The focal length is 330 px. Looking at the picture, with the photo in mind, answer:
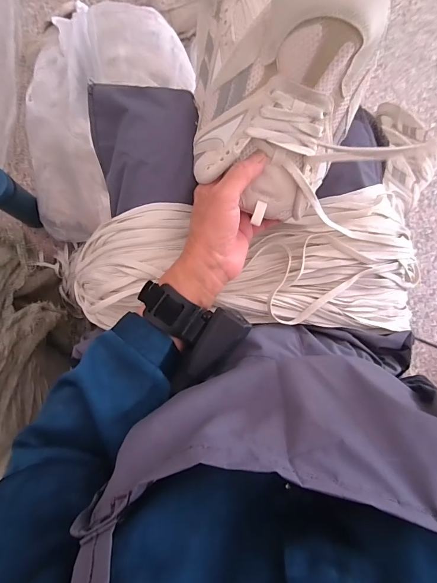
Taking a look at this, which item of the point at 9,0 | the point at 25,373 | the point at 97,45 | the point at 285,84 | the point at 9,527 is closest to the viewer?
the point at 9,527

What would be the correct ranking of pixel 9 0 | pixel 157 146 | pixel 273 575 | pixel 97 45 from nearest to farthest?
pixel 273 575 → pixel 157 146 → pixel 97 45 → pixel 9 0

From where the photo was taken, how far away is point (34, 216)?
2.332 feet

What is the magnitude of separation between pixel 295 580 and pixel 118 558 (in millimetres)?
86

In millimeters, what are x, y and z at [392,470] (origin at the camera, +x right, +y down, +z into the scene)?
(104, 107, 197)

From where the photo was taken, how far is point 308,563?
168 millimetres

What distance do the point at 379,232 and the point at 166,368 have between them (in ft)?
0.888

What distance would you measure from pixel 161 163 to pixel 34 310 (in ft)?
1.261

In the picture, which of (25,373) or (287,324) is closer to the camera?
(287,324)

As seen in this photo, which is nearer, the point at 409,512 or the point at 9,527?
the point at 409,512

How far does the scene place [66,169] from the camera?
0.615 meters

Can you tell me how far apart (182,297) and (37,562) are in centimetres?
19.1

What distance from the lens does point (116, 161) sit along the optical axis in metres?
0.359

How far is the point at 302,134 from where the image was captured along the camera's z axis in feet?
0.939

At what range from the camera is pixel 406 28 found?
930mm

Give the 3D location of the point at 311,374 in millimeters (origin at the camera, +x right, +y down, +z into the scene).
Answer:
(78, 69, 275)

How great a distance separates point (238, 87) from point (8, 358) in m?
0.475

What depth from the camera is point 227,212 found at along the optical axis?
0.283m

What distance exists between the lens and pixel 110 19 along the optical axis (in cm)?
58.5

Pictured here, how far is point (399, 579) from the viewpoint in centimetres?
16.4

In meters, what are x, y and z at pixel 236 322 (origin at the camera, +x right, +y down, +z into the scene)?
(0.016, 0.027, 0.288)

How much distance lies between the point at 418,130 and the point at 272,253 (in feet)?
2.328

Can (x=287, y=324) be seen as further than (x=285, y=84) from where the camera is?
Yes
